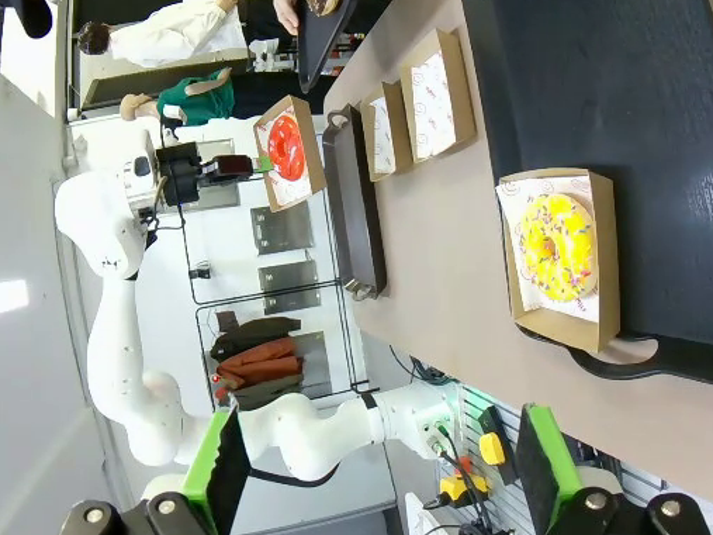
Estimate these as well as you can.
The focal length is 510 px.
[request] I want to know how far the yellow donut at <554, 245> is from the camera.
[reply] 404 millimeters
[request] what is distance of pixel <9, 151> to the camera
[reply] 2892 millimeters
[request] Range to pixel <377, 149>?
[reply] 868 millimeters
